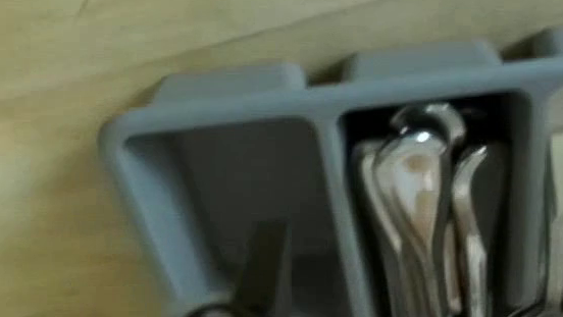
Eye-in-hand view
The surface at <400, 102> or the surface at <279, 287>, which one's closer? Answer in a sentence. That's the surface at <279, 287>.
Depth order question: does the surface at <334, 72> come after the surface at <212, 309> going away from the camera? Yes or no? Yes
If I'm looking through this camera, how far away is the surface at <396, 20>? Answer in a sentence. The depth is 0.248 m.
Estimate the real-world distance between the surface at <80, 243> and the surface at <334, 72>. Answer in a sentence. That's roughly 0.135 m.
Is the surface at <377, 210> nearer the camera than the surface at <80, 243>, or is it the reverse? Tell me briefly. The surface at <377, 210>, by the look of it.
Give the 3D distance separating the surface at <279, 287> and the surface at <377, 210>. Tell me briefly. 0.130 m
